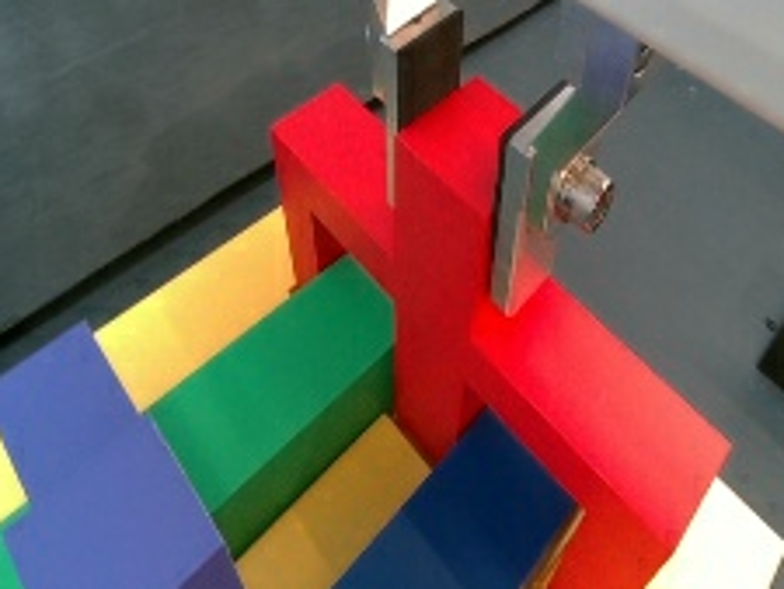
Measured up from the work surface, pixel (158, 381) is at 5.3 centimetres.
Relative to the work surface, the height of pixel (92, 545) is 12.8 centimetres.
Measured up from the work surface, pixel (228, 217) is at 0.0 centimetres.
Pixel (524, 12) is 0.0 centimetres above the work surface.
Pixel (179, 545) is 12.8 centimetres above the work surface.
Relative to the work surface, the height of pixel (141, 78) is 5.2 centimetres.
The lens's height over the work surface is 23.1 centimetres.
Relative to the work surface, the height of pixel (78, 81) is 5.9 centimetres.
